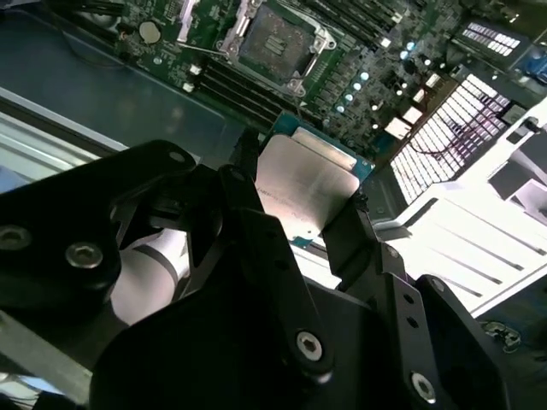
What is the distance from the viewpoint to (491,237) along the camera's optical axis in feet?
1.620

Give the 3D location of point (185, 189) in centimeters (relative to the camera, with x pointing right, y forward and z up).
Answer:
(-2.6, 10.3, 0.4)

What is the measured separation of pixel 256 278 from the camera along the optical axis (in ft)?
0.241

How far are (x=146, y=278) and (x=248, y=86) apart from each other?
24.2 centimetres

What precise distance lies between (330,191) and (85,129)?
0.184m

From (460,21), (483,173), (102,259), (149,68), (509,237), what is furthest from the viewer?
(509,237)

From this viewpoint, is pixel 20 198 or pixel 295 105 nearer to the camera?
pixel 20 198

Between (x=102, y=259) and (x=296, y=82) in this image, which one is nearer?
(x=102, y=259)

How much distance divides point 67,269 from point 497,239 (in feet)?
1.880

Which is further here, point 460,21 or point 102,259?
point 460,21

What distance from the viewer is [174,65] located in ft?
1.147

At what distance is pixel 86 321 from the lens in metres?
0.061

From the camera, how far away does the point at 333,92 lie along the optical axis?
0.358 meters

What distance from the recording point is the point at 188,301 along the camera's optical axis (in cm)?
6.9

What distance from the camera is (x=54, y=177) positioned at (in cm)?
7.7

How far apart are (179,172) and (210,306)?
4.4 centimetres

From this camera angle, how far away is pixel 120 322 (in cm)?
6.4

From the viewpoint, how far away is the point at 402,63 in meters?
0.335

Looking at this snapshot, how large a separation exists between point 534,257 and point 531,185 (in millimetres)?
153

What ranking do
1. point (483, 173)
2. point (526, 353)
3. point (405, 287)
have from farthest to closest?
point (526, 353), point (483, 173), point (405, 287)

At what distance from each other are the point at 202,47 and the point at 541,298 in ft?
7.221

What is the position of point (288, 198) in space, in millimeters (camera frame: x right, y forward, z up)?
(7, 144, 2)

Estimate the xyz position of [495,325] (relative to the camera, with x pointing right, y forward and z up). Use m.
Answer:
(1.301, 1.953, -0.714)
